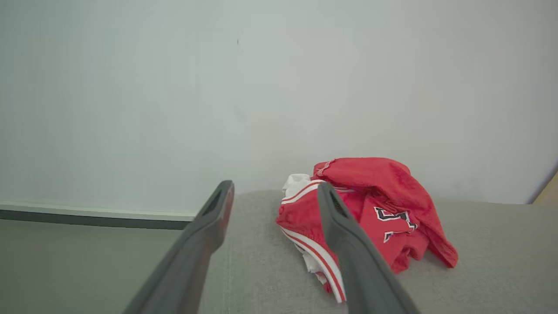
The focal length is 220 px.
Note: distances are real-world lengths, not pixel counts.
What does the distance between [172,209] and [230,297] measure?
1.749 ft

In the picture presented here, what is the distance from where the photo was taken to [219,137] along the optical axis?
0.596 meters

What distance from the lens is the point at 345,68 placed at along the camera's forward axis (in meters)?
0.552

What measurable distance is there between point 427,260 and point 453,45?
0.609 m

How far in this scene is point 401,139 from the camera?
26.71 inches

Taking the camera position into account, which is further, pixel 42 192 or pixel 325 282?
pixel 42 192

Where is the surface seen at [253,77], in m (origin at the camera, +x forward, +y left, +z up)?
(0.534, 0.063, 0.243)

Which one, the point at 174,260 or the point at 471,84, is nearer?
the point at 174,260

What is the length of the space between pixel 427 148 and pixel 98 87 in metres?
0.968

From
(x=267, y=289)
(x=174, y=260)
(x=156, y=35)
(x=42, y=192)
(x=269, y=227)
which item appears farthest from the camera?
(x=42, y=192)

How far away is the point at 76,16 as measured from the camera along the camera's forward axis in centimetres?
42.2

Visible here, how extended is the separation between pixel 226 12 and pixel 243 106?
0.205 m

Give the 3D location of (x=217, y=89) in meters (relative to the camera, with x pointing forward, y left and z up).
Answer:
(0.536, 0.155, 0.214)

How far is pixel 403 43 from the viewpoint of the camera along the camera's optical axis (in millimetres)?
540

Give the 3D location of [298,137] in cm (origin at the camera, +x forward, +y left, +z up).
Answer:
(62.9, -5.9, 10.7)

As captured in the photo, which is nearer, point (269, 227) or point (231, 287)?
point (231, 287)

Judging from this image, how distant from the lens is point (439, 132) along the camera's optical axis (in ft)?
2.245

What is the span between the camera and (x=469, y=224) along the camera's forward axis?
379 millimetres

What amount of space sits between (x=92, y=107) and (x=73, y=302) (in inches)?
18.63

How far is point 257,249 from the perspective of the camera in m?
0.293

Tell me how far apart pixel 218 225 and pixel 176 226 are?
0.727 meters

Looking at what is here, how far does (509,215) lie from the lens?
42.4 cm

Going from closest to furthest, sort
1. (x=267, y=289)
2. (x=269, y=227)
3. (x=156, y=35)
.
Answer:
1. (x=267, y=289)
2. (x=269, y=227)
3. (x=156, y=35)
